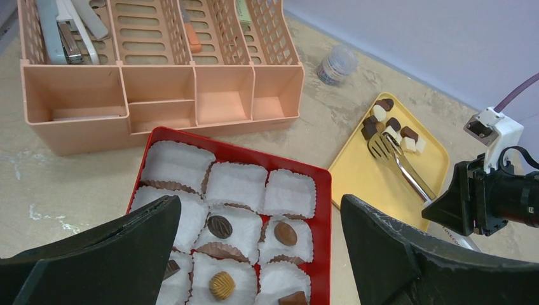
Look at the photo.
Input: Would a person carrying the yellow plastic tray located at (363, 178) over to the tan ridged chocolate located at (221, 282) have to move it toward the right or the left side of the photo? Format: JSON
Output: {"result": "left"}
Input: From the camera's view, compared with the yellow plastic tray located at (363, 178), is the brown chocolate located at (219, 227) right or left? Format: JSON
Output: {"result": "left"}
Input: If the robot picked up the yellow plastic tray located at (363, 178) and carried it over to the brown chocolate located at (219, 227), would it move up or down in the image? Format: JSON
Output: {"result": "down"}
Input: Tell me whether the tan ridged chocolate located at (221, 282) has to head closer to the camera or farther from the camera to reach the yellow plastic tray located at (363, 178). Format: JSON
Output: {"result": "farther"}
